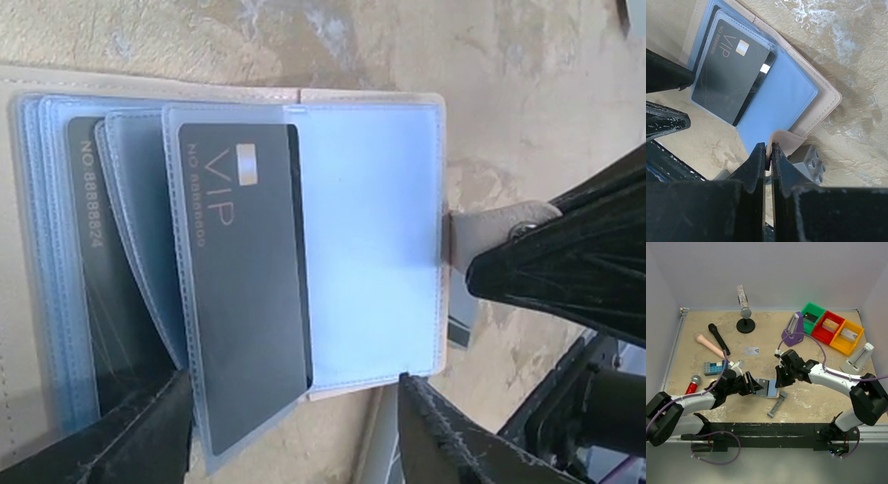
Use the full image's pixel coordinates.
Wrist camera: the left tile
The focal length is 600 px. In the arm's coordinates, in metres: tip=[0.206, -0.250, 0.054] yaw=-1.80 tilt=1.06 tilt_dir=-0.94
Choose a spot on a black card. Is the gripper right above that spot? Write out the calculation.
Black card: pixel (247, 268)
Spot straight below the gripper: (241, 373)
Offset right in the picture ≈ 0.003 m
Offset up in the picture ≈ 0.028 m
Picture right, in the arm's axes = (cos(yaw), sin(yaw)) = (cos(-1.80), sin(-1.80)) = (-0.227, -0.974)
Picture up, in the arm's axes = (-sin(yaw), cos(yaw)) = (0.974, -0.227)
Move = offset right × picture right + offset up × picture up = 0.003 × (-0.227, -0.974) + 0.028 × (0.974, -0.227) = (0.027, -0.009) m
New position = tip + move = (0.206, -0.250) + (0.027, -0.009) = (0.233, -0.259) m
Distance to move = √(0.027² + (-0.009)²) = 0.028 m
Lined up (within 0.02 m)? 0.028 ≥ 0.02, so no
